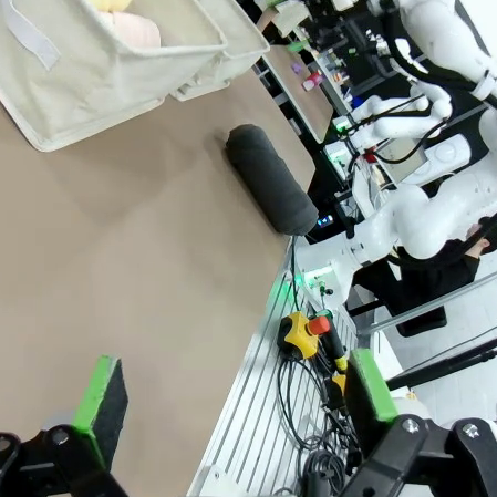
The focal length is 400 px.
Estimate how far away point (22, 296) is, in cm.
27.2
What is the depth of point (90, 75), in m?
0.294
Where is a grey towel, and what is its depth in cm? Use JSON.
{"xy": [272, 179], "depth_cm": 64.7}
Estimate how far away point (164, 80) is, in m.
0.411
